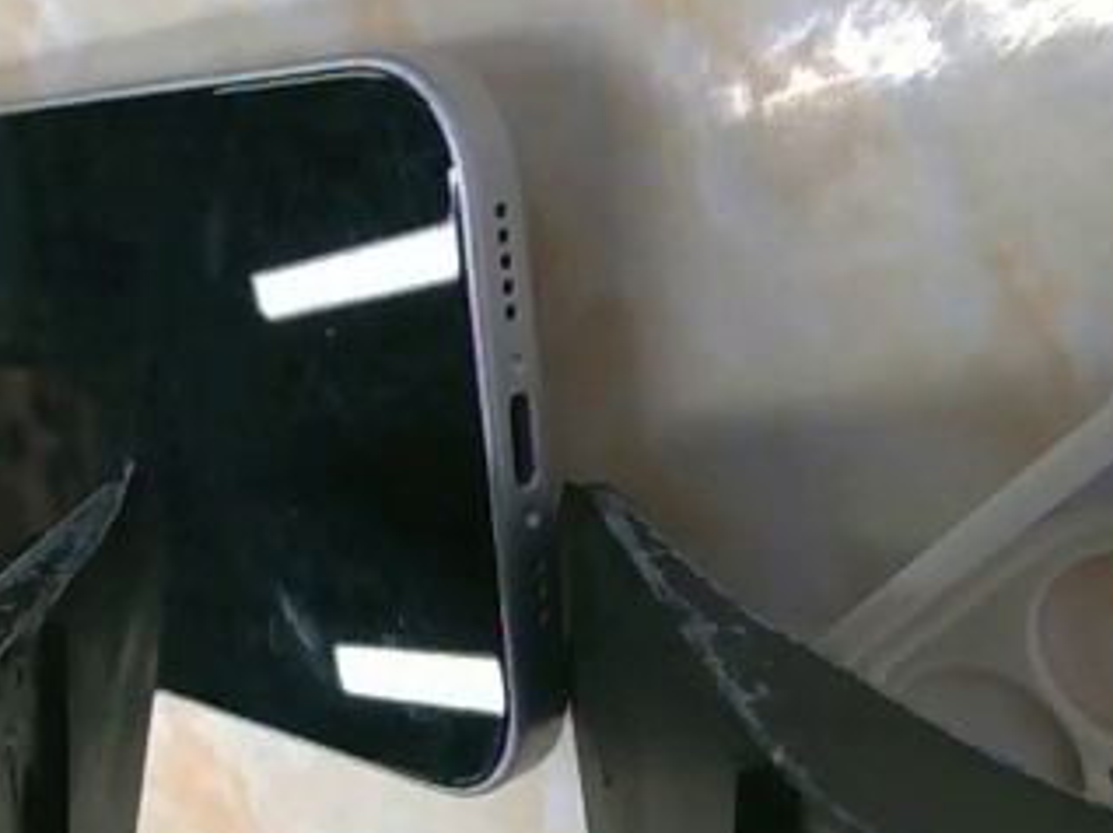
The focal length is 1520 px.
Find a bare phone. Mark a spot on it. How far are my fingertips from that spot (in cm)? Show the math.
Where the fingertips would meet: pixel (369, 517), depth ≈ 14.9 cm
Bare phone: pixel (176, 281), depth ≈ 16.6 cm
Ahead = object depth - fingertip depth = 16.6 - 14.9 = 1.7 cm
Right of the fingertips ≈ -2.2 cm
Down from the fingertips ≈ -2.3 cm
Distance = √(ahead² + right² + down²) = √(1.7² + (-2.2)² + (-2.3)²) = 3.6 cm
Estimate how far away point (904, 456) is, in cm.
12.7
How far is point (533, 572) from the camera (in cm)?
14.2
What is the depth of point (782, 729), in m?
0.09
